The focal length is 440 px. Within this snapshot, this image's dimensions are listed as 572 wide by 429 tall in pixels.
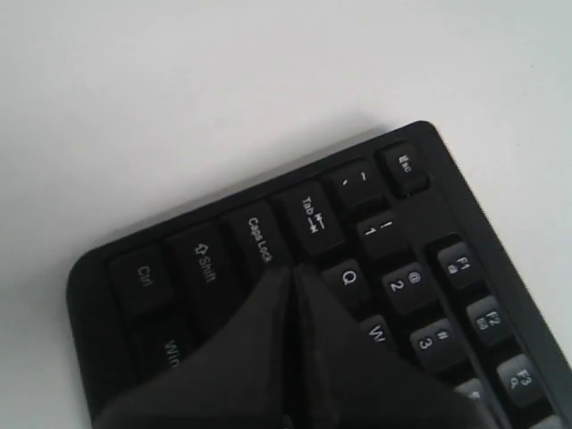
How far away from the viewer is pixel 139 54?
18.0 cm

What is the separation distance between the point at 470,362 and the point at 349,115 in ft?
0.334

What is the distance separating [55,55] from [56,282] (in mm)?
89

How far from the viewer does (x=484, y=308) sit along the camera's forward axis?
142 millimetres

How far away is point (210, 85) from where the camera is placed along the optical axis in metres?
0.180

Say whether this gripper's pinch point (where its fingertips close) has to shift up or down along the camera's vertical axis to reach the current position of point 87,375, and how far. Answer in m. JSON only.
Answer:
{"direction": "down", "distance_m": 0.020}

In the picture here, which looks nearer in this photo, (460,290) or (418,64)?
(460,290)

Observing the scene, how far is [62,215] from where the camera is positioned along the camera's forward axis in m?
0.157

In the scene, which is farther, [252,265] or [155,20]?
[155,20]

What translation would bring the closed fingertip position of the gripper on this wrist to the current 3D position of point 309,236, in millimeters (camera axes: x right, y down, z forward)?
(6, -21, 25)

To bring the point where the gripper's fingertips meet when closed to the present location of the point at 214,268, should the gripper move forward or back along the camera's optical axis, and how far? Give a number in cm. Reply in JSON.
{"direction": "forward", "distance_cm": 2.0}

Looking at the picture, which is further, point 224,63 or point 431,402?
point 224,63

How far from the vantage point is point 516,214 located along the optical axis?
0.180 meters

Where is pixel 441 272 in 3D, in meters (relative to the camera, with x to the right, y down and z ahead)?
(0.051, 0.025, 0.145)

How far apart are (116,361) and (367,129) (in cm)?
12.6

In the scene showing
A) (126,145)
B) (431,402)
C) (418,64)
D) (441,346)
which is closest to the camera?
(431,402)

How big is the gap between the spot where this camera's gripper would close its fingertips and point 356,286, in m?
0.030

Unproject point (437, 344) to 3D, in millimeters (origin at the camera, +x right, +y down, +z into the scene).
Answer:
(47, 46, 138)

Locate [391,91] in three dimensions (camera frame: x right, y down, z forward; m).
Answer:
(0.046, -0.045, 0.190)

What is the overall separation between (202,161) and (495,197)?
11.9 centimetres

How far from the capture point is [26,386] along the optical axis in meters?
0.140

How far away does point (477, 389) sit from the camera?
13.5 cm

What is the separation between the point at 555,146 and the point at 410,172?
3.21 inches

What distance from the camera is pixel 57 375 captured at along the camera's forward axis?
5.60 inches

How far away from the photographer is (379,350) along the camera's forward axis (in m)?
0.074

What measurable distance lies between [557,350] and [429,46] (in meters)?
0.133

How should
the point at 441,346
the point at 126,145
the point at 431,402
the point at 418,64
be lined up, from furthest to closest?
1. the point at 418,64
2. the point at 126,145
3. the point at 441,346
4. the point at 431,402
